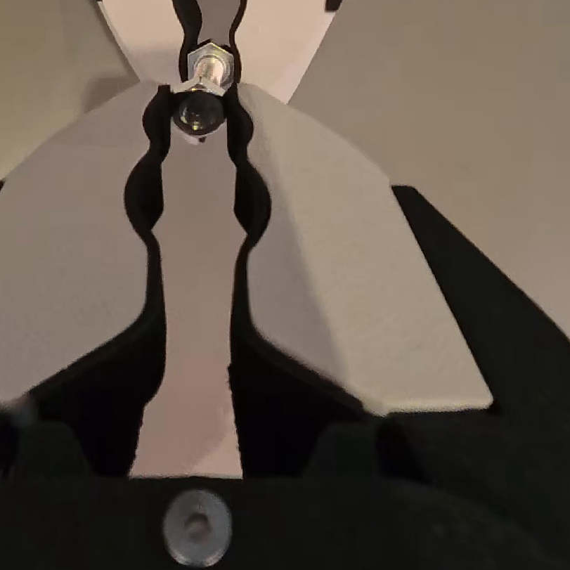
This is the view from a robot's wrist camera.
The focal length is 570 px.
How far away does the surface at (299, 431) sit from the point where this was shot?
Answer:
7.8 centimetres
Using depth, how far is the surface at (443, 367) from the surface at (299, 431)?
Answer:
1.9 centimetres
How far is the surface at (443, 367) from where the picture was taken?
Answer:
7.5 centimetres
